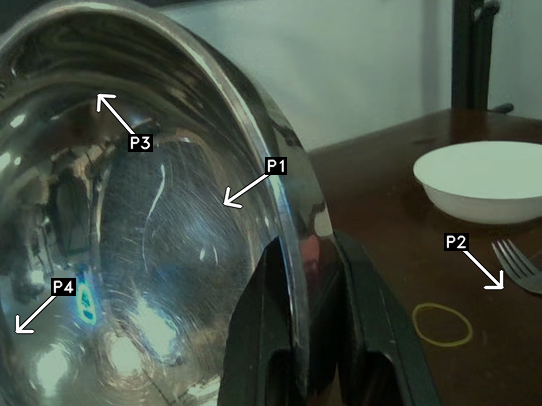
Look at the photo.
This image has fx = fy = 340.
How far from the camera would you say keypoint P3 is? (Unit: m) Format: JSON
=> {"value_m": 0.130}
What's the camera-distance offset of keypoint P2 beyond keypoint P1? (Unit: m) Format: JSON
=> {"value_m": 0.179}
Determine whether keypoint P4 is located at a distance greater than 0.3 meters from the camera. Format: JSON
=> {"value": false}
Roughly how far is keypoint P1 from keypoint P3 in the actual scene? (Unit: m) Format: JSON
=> {"value_m": 0.065}
